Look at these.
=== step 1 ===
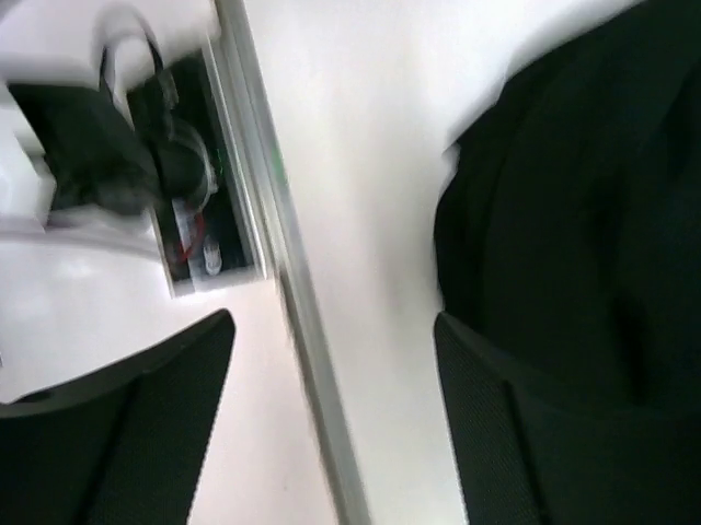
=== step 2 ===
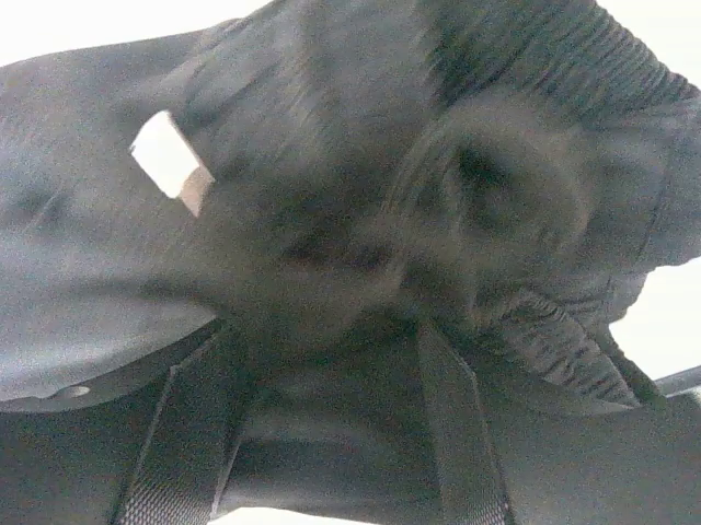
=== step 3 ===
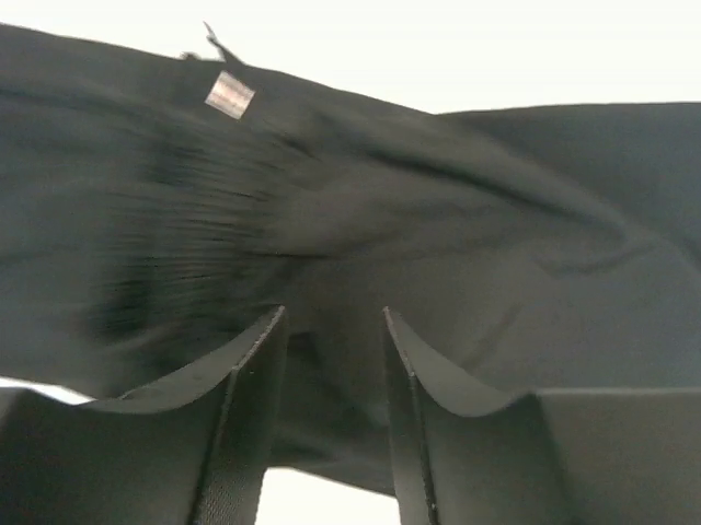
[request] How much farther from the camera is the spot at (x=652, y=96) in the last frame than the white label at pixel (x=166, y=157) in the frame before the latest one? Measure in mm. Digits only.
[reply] 115
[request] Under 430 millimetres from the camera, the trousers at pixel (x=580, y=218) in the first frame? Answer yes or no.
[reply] Yes
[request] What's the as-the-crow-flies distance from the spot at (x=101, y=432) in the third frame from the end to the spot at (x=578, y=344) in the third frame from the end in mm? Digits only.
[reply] 252
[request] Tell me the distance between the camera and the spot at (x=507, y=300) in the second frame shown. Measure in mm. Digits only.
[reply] 121
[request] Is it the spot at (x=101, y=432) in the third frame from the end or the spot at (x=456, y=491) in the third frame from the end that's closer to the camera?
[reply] spot at (x=101, y=432) in the third frame from the end
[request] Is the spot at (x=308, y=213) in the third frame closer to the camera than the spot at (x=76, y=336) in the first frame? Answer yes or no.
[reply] Yes
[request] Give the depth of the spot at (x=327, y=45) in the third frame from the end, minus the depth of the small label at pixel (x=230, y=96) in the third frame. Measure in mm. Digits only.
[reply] 86
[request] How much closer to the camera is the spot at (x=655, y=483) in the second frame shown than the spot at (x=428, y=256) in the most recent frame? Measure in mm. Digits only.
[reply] 185
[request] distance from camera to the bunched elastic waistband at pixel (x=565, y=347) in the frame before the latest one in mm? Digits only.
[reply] 122
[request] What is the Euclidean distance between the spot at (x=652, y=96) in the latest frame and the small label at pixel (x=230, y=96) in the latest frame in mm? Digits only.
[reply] 220
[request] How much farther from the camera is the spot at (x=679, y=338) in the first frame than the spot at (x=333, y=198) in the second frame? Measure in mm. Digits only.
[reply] 115
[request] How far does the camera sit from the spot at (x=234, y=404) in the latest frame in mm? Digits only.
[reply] 81
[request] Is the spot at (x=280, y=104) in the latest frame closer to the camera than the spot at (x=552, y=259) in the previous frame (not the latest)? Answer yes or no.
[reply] No
